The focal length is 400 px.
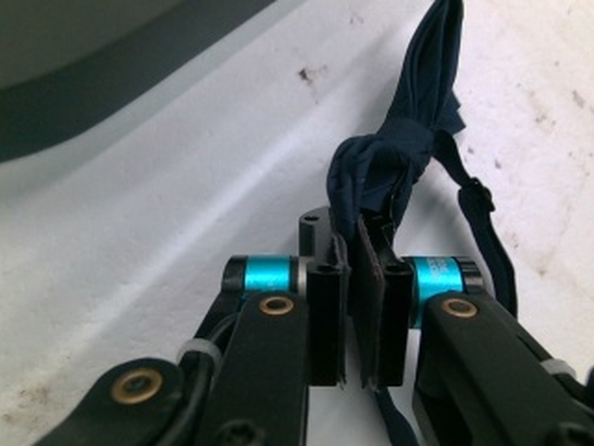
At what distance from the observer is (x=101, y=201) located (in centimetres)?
11.4

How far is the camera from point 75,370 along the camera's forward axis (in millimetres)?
101

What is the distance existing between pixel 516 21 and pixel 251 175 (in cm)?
16.8

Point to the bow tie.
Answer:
(383,168)

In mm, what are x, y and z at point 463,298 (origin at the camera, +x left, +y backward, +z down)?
(-31, -74, 14)

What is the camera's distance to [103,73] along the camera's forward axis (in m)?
0.10

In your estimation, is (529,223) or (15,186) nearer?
(15,186)

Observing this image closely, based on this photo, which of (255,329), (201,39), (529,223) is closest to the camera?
(255,329)

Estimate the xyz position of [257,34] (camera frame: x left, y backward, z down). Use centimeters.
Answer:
(1.5, -14.7, -6.9)

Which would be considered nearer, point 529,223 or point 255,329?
point 255,329

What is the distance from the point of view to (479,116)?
0.17 meters

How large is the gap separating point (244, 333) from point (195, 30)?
3.90 inches

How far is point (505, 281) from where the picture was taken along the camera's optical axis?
0.429 feet

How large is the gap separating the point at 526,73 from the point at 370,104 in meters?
0.09

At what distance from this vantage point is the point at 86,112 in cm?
11.0

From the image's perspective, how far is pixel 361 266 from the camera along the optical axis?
0.09 m

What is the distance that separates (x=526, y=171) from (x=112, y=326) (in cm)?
16.9

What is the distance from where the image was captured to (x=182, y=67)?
13.4 cm
